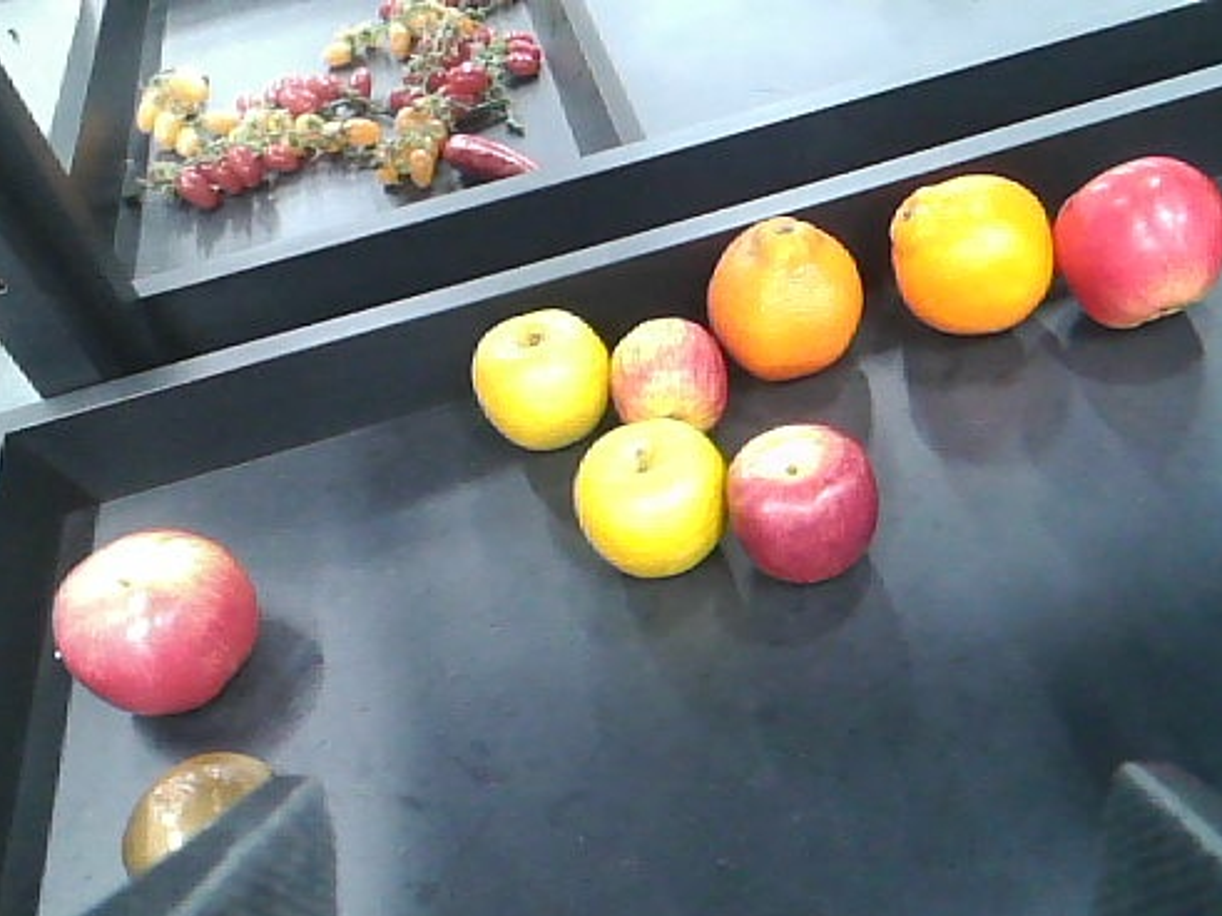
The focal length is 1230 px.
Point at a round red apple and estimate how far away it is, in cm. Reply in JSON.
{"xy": [155, 616], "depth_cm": 60.1}
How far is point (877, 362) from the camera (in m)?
0.759
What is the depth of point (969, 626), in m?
0.611
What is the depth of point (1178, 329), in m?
0.736
